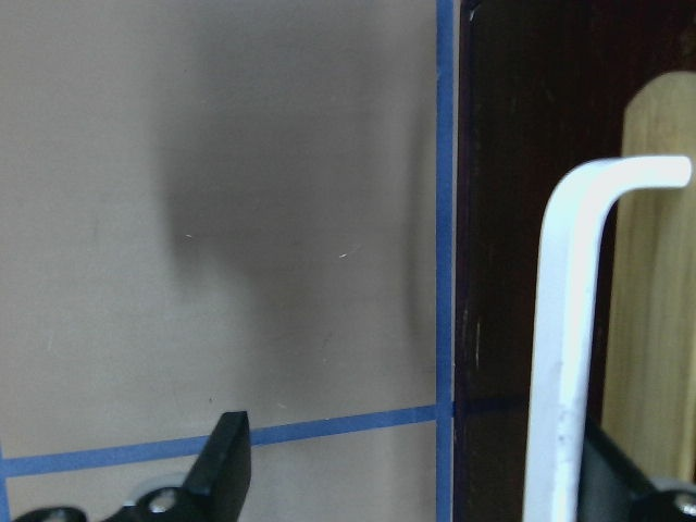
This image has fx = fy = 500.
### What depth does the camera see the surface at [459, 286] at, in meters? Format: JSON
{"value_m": 0.282}

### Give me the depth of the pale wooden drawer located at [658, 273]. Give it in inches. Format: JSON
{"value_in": 5.4}

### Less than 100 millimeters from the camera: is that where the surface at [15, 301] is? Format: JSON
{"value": false}

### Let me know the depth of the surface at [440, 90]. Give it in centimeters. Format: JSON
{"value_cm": 26.7}

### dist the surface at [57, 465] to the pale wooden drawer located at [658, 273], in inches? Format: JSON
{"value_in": 10.8}

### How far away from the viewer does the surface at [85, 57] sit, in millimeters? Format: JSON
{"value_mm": 228}

